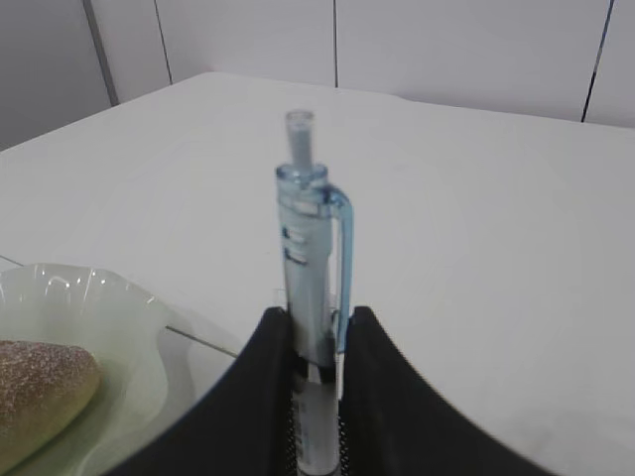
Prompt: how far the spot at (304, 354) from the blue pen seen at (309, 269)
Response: 0.9 in.

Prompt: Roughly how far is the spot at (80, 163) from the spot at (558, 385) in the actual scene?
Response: 23.8 in.

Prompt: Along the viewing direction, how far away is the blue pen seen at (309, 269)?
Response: 4.0 in.

